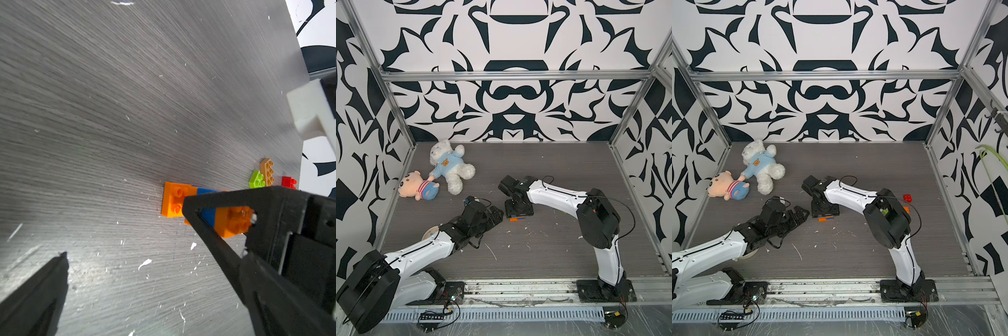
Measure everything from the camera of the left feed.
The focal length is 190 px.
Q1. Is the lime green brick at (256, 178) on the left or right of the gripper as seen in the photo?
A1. Hmm, right.

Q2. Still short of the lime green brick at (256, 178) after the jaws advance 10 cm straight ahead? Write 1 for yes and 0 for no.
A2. 1

